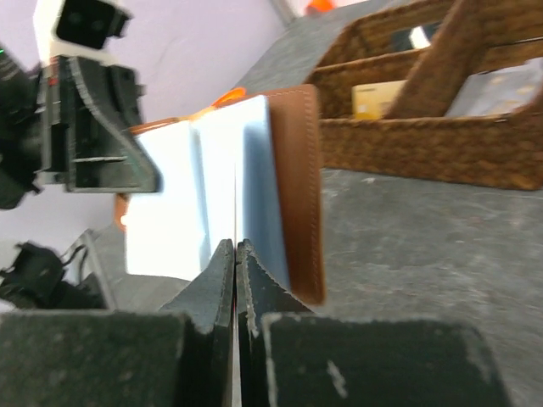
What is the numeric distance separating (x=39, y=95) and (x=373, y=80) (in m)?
0.344

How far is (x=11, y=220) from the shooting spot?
2.369 feet

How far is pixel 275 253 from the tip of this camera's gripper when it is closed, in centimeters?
2.8

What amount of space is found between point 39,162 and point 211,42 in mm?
633

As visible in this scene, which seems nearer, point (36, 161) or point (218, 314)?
point (218, 314)

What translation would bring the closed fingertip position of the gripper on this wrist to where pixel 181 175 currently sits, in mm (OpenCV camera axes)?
(-38, -34, 63)

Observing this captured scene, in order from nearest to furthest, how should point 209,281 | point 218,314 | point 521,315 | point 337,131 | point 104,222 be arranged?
point 218,314
point 209,281
point 521,315
point 337,131
point 104,222

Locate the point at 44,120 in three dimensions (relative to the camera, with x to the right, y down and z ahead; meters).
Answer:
(-0.169, -0.062, 0.259)

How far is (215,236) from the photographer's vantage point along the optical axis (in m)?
0.204

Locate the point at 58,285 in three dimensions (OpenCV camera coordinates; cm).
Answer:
(-31.3, 12.1, 51.2)

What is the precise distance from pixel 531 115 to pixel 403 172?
12.5 centimetres

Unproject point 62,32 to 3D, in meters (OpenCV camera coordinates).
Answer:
(-0.156, -0.128, 0.260)

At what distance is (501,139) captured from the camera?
0.898ft

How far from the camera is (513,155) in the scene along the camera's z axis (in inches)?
11.07

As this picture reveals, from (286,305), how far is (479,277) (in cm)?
24.8

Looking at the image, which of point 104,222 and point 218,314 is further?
point 104,222

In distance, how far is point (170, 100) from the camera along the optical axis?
0.835 metres

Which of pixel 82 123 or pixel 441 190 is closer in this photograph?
pixel 82 123

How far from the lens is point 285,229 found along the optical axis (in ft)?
0.567

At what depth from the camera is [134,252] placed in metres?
0.240

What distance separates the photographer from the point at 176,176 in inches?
8.52

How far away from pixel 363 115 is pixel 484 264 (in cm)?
22.9

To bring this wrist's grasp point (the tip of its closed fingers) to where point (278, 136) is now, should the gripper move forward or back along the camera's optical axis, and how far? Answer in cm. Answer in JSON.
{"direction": "forward", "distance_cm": 2.0}

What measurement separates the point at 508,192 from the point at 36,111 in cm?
40.3

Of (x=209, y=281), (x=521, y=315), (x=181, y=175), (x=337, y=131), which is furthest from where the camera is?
(x=337, y=131)

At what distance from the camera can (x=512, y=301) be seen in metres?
0.259

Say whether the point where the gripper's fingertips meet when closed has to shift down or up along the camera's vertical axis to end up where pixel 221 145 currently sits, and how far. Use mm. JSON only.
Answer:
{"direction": "up", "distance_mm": 47}
